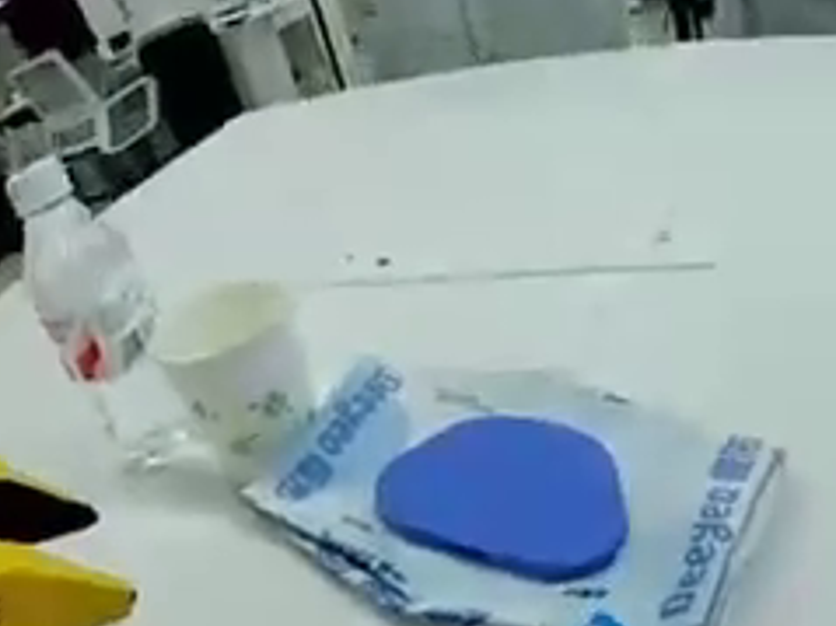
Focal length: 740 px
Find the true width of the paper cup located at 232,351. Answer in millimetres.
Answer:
63 millimetres wide.
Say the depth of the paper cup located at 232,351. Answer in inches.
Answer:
I'd say 12.9 inches.
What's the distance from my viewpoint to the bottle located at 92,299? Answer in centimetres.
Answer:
Looks like 36.0 centimetres.
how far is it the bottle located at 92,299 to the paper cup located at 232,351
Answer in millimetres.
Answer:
Roughly 94 millimetres.
